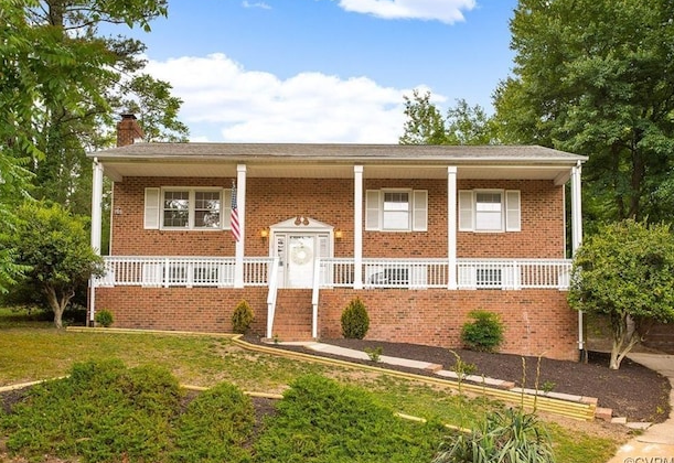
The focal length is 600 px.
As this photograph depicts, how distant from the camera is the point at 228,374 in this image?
942 cm

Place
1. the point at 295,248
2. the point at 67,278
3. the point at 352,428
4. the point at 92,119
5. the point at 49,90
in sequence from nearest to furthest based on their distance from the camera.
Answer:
1. the point at 49,90
2. the point at 352,428
3. the point at 67,278
4. the point at 295,248
5. the point at 92,119

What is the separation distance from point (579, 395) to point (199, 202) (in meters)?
11.5

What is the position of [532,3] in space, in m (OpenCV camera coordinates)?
(8.13, -9.48, 24.87)

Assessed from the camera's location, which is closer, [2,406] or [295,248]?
[2,406]

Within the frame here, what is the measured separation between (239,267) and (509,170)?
7389 mm

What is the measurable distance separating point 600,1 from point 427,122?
611 inches

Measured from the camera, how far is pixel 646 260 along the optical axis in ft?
41.0

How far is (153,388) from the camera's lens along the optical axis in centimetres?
735

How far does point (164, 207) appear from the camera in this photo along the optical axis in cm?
1723

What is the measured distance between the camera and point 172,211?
17.2 m

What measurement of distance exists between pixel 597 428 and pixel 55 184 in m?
23.6

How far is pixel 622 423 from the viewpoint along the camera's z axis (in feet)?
28.6

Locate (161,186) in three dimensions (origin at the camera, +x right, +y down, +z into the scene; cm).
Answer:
(-500, -127, 1709)

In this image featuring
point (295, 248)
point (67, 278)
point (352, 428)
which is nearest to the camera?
point (352, 428)

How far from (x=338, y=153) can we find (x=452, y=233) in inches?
147

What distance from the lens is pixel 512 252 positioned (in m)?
16.9

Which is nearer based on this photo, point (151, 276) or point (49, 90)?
point (49, 90)

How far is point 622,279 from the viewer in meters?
12.4

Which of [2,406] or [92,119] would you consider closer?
[2,406]

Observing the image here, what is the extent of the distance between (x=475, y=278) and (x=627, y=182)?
9.65 meters

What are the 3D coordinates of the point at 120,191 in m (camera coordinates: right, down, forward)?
(-6.14, -1.14, 17.03)

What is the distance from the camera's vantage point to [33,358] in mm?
9566
